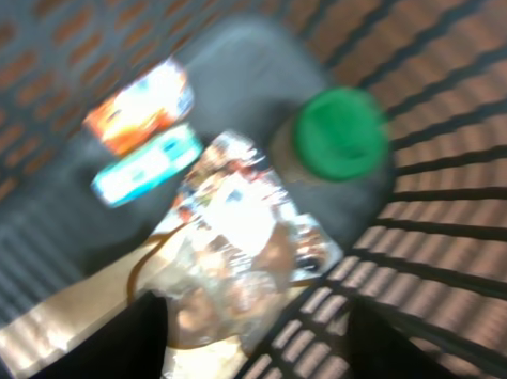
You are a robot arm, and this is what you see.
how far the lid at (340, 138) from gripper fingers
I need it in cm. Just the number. 17.7
